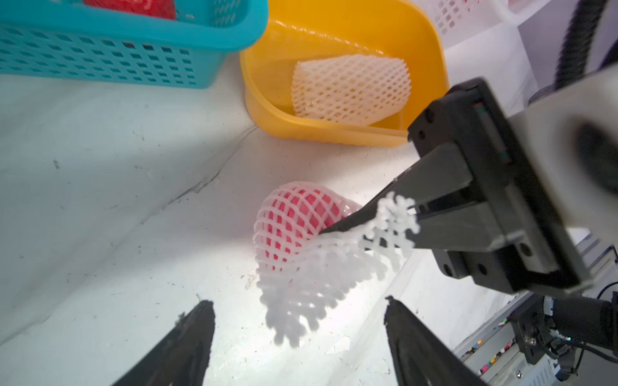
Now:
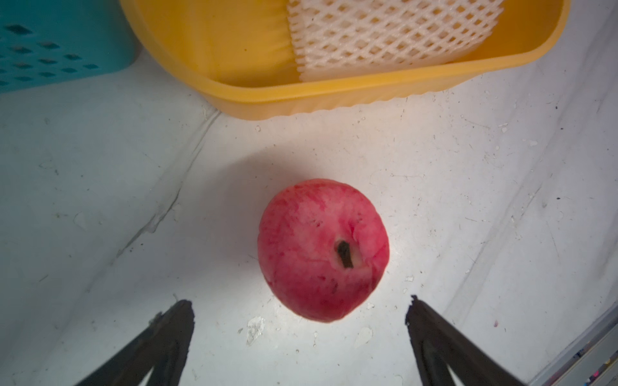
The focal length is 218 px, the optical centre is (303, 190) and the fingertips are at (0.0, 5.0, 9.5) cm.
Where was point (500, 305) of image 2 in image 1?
[420, 298]
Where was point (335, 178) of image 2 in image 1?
[322, 184]
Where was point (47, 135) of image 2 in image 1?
[144, 115]
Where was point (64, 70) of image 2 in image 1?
[177, 81]
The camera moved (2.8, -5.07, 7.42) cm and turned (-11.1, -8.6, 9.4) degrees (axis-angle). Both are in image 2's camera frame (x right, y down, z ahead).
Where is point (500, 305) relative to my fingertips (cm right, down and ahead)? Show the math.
In image 1: (420, 298)
Lens distortion: small
Without the rotation = (420, 298) rotated by (11.1, 8.6, -9.4) degrees = (470, 234)
Disparity in y = 234 - 305 = -71 px
Pixels from centre = 234 - 190 = 44 px
Depth = (focal length * move down - pixels from centre * move ahead) / disparity = (218 * (-5.07) - 44 * 7.42) / (-71) = (-1105.26 - 326.48) / (-71) = -1431.74 / (-71) = 20.2 cm
Right of the camera: about 18.3 cm
Down from the camera: about 10.1 cm
From the fingertips = (right, down, depth) - fingertips = (18.3, 10.1, 20.2) - (0.0, 5.0, 9.5) = (18.3, 5.1, 10.7) cm
Would the fingertips close on that exact spot? no
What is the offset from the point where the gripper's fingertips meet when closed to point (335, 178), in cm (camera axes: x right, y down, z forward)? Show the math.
In image 1: (322, 184)
Lens distortion: small
Without the rotation = (322, 184) rotated by (11.1, 8.6, -9.4) degrees = (352, 134)
Disparity in y = 134 - 178 = -44 px
Pixels from centre = 134 - 190 = -56 px
Depth = (focal length * move down - pixels from centre * move ahead) / disparity = (218 * (-5.07) - (-56) * 7.42) / (-44) = (-1105.26 - (-415.52)) / (-44) = -689.74 / (-44) = 15.7 cm
Right of the camera = (x - centre x) * depth / focal length = (335 - 303) * 15.7 / 218 = 2.3 cm
Down from the camera = (y - centre y) * depth / focal length = (178 - 190) * 15.7 / 218 = -0.9 cm
From the fingertips = (right, down, depth) - fingertips = (2.3, -0.9, 15.7) - (0.0, 5.0, 9.5) = (2.3, -5.9, 6.2) cm
Would the fingertips close on that exact spot? no
